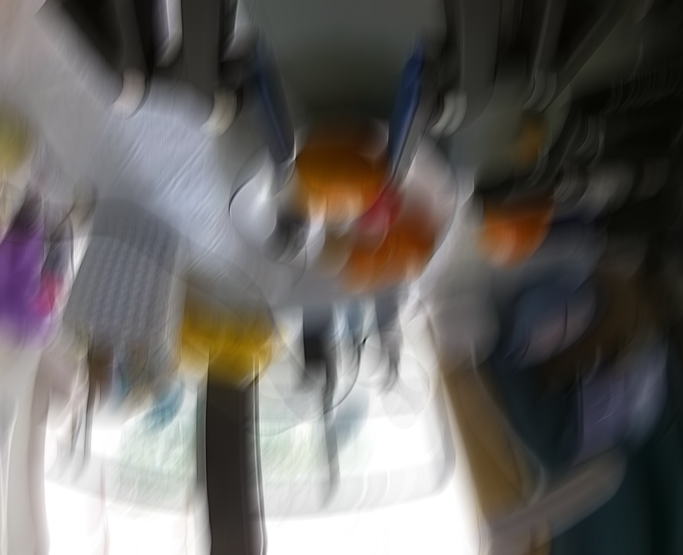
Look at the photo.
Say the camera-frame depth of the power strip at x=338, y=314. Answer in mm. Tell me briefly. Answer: The depth is 364 millimetres.
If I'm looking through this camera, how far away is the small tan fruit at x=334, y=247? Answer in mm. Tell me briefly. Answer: Depth: 266 millimetres.
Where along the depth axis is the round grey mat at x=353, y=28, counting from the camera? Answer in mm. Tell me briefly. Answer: Around 136 millimetres.
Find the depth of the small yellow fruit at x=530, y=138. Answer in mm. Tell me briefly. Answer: 186 millimetres, roughly.
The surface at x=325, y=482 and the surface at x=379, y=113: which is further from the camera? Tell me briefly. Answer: The surface at x=325, y=482 is further away.
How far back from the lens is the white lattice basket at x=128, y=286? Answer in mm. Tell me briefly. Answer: It's roughly 207 millimetres from the lens.
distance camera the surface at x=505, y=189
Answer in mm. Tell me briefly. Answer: Roughly 119 millimetres from the viewpoint.
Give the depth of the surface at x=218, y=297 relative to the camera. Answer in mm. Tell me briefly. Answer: 349 millimetres or so.
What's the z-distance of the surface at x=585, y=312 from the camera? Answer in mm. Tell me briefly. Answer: About 354 millimetres.
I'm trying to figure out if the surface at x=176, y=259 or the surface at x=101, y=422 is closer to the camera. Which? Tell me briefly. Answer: The surface at x=176, y=259 is nearer the lens.
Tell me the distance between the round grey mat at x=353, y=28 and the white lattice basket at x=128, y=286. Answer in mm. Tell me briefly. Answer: About 243 millimetres.
